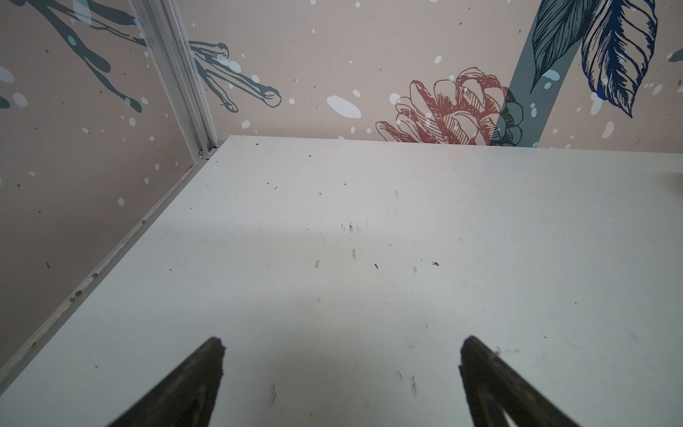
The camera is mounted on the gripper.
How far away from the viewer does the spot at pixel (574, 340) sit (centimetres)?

approx. 19.8 cm

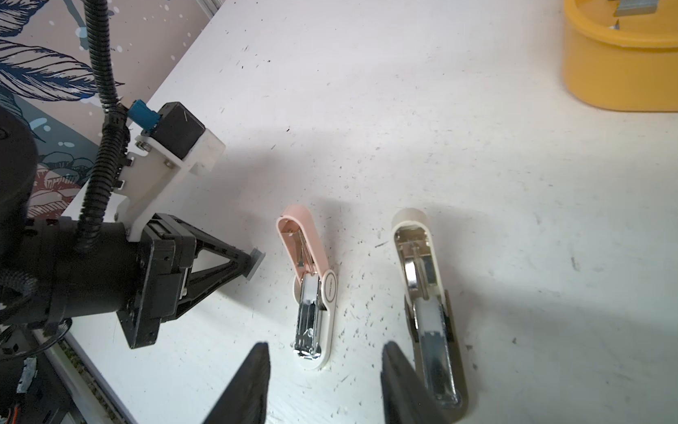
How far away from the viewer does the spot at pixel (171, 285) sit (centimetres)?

approx. 17.2 cm

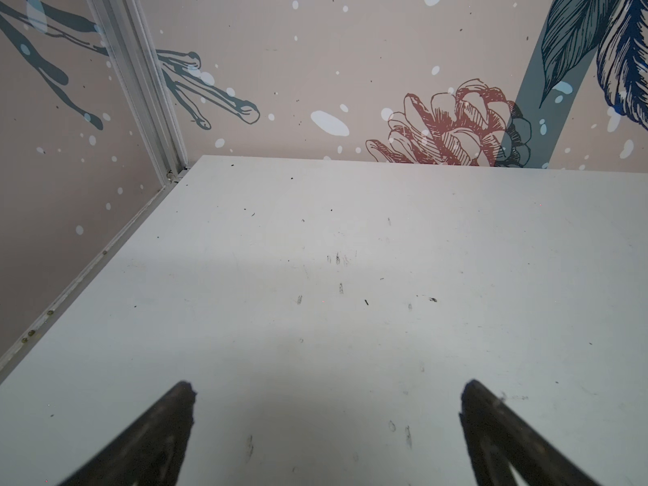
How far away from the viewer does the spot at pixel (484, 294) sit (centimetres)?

approx. 25.4 cm

